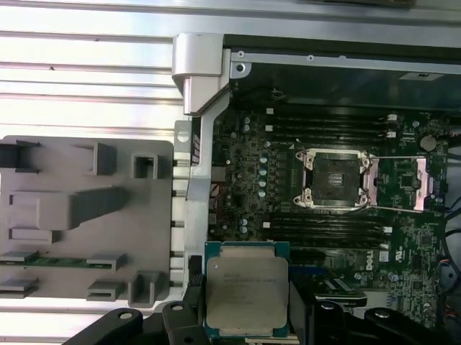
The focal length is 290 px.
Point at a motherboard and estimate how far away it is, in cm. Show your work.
Pixel: (344, 183)
Opposite edges: (321, 294), (333, 109)
Size in the image = sqrt((333 - 321)**2 + (294 - 109)**2) = 185 px
True size ~ 21.8 cm
Distance from the camera = focal length * true size / size in the image = 290 * 21.8 / 185 = 34.2 cm
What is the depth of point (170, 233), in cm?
36.9
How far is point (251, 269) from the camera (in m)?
0.15
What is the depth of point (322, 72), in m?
0.23
